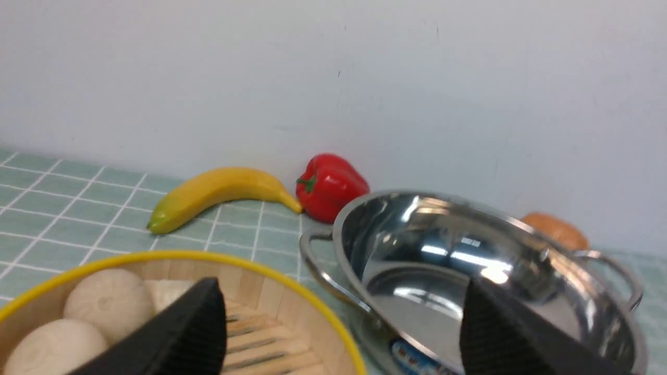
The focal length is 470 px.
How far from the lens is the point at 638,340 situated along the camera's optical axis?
0.378 m

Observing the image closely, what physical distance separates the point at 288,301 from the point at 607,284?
313 mm

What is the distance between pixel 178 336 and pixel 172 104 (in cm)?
48.3

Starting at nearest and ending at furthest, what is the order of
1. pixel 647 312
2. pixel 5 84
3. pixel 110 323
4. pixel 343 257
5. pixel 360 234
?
pixel 110 323, pixel 343 257, pixel 360 234, pixel 5 84, pixel 647 312

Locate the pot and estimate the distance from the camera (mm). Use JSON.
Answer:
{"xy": [417, 250], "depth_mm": 496}

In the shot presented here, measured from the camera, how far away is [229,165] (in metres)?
0.567

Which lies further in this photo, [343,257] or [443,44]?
[443,44]

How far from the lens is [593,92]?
1.855 ft

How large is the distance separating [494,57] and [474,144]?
107 mm

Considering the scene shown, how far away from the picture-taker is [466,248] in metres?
0.505

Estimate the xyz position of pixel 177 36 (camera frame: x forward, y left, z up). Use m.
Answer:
(0.492, 0.164, 0.164)

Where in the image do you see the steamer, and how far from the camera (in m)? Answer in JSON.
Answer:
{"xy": [260, 291], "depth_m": 0.354}

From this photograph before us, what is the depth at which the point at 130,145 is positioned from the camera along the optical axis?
54.4 centimetres

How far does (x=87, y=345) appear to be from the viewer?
249 millimetres

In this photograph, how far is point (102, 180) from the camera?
0.516 metres

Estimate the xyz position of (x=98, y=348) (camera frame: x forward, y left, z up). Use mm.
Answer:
(252, 126, -83)

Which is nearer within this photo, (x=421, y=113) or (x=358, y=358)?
(x=358, y=358)

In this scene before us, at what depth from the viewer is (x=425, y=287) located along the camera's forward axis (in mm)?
483

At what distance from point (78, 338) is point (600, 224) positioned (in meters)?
0.655
